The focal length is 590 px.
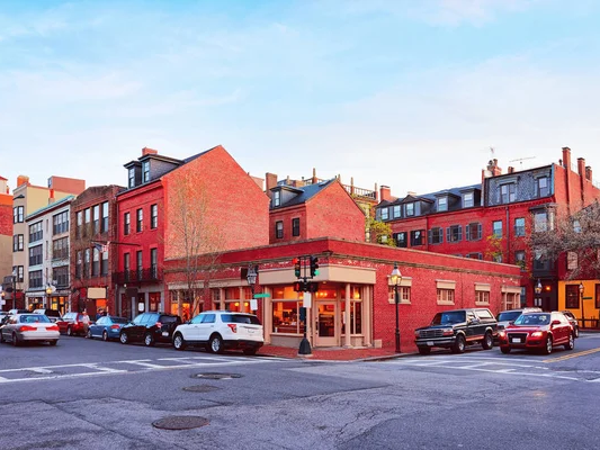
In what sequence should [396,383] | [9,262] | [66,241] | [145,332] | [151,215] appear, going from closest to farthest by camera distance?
[396,383]
[145,332]
[151,215]
[66,241]
[9,262]

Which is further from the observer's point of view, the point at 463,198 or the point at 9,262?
the point at 9,262

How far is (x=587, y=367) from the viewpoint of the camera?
19.2 m

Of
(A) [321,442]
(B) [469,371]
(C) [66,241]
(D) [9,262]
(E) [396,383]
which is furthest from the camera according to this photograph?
(D) [9,262]

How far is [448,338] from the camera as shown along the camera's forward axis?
2511cm

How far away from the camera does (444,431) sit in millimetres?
8842

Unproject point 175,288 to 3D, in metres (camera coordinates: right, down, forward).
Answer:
(-7.88, 4.01, 37.29)

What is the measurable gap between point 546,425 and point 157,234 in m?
34.0

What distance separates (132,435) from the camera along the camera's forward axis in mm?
8282

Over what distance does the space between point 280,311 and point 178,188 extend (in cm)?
1452

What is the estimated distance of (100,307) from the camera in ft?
157

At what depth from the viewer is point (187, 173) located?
41169 millimetres

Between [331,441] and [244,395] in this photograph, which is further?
[244,395]

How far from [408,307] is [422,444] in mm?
24076

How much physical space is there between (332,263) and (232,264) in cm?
733

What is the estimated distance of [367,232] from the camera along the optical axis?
62.3 metres

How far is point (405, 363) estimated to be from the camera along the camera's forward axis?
2039 cm

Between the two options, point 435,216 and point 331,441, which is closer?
point 331,441

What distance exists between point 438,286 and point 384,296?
19.2 feet

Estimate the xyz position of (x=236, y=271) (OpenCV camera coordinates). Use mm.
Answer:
(-3394, 2514, 31881)

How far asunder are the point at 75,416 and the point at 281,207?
139 feet

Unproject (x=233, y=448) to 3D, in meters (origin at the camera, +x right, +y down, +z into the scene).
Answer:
(-0.86, 2.90, 7.70)

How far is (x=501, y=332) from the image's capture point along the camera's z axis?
2445 cm
